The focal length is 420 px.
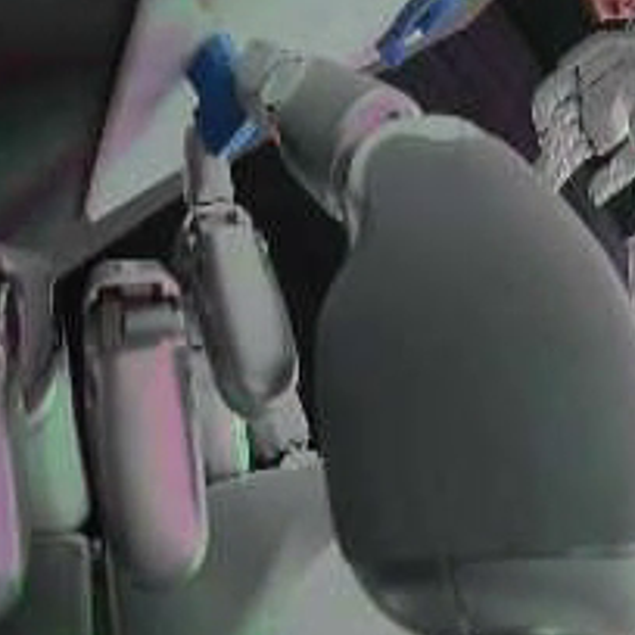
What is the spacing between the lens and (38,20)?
64 millimetres

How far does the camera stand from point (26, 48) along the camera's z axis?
2.65 inches

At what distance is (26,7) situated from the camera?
0.059 meters

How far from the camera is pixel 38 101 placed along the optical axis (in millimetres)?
85

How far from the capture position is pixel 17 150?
0.094m

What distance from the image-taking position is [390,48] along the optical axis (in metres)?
0.271

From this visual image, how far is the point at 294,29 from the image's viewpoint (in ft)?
0.436
